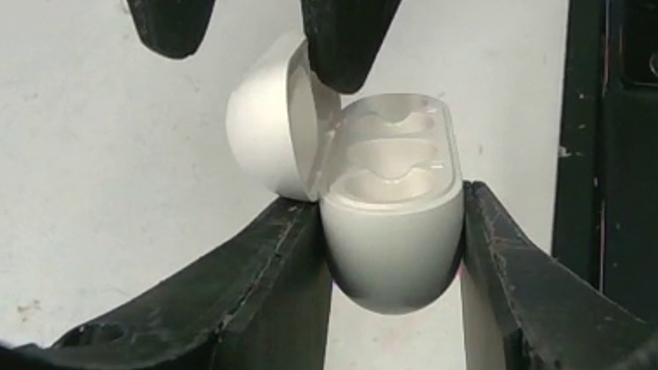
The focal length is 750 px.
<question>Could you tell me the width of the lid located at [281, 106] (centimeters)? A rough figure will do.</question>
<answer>About 2 centimeters</answer>
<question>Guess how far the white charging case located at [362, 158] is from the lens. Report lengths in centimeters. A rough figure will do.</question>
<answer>About 13 centimeters</answer>
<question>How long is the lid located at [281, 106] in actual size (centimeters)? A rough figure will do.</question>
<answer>About 3 centimeters</answer>
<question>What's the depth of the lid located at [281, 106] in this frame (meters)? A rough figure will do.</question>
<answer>About 0.12 meters</answer>
